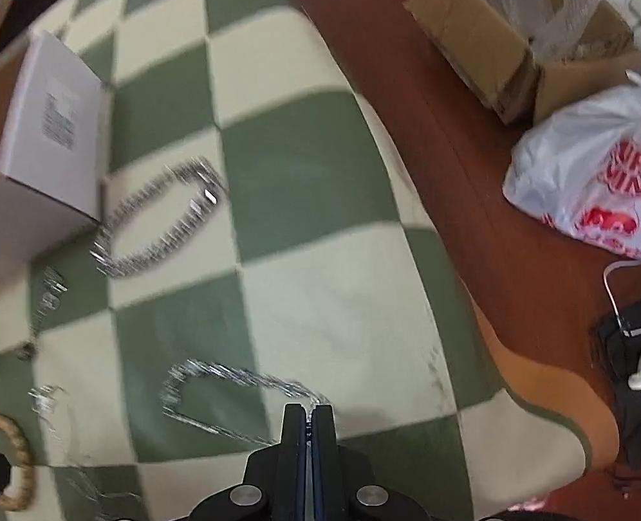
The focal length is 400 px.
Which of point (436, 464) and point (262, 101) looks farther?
point (262, 101)

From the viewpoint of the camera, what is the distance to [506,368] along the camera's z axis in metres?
0.211

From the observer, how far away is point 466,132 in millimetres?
647

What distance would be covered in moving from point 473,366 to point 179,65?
0.781 feet

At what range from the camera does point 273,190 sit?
0.599ft

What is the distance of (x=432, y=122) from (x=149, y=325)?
0.628 m

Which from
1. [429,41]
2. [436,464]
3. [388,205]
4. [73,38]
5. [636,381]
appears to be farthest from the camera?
[429,41]

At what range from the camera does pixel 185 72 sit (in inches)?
8.64

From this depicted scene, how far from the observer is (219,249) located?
0.181 metres

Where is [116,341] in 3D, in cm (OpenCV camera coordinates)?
(-10.5, 3.9, 18.2)

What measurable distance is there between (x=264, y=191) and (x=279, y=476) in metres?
0.131

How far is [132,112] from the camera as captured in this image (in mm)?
221

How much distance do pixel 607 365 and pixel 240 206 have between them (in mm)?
600

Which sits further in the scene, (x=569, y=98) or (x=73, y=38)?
(x=569, y=98)

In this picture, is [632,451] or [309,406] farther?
[632,451]

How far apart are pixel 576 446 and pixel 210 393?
0.182m

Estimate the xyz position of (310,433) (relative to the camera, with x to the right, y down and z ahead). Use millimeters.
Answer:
(-3, 49, 106)

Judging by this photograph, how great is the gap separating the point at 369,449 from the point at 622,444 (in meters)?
0.595

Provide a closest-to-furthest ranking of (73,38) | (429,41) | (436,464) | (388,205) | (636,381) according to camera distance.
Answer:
1. (436,464)
2. (388,205)
3. (73,38)
4. (636,381)
5. (429,41)

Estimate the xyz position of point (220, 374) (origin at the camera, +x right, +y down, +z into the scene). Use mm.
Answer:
(-44, 49, 166)

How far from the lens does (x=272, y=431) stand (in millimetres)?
154

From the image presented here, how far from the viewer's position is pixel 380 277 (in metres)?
0.162

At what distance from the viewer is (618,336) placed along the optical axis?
0.482 metres
